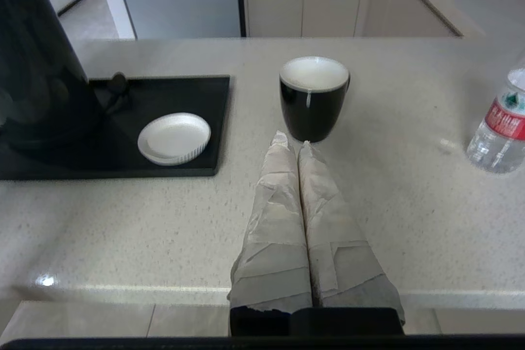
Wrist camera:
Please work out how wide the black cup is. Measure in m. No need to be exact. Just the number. 0.08
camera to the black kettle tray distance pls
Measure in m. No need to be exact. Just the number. 0.41
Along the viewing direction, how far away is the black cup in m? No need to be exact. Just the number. 0.42
